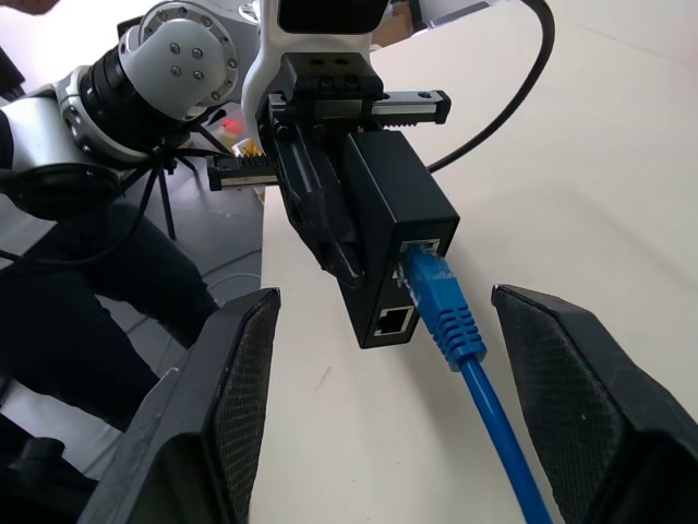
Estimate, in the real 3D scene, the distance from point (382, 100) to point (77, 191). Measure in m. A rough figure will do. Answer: 0.20 m
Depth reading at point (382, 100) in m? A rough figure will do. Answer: 0.17 m
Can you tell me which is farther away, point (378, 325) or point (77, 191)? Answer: Point (77, 191)
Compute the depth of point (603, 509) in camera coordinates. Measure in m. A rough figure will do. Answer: 0.06 m
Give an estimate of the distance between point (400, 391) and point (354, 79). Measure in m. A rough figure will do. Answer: 0.15 m
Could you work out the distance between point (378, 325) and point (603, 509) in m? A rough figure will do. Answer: 0.09 m
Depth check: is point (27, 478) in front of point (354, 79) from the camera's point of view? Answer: Nope
